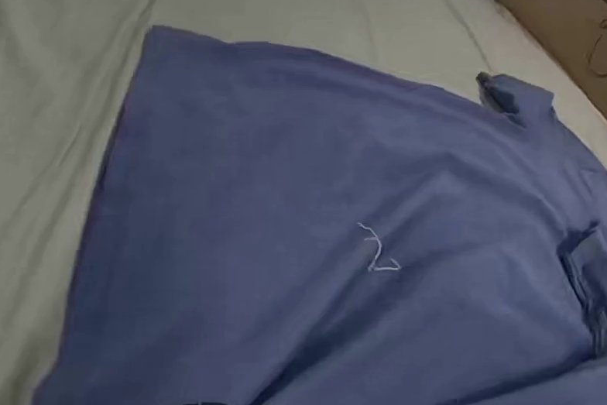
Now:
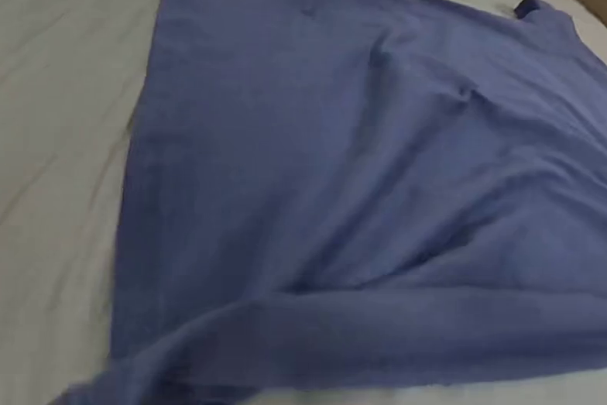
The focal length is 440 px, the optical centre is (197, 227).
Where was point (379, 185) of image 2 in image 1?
[288, 350]
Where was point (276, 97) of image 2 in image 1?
[184, 227]
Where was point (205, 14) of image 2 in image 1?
[120, 101]
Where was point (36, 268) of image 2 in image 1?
out of view
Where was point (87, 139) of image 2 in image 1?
out of view
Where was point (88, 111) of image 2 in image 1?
out of view
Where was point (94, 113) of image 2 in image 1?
out of view
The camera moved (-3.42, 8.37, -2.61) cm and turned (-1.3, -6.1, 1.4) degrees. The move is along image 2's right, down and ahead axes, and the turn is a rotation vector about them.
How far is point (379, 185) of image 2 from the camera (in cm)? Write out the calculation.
Match in image 1: (288, 350)
Lens distortion: too large to triangulate
Depth ~ 24.7 cm
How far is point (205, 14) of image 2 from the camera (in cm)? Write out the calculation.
Match in image 1: (120, 101)
Lens distortion: too large to triangulate
Depth ~ 36.2 cm
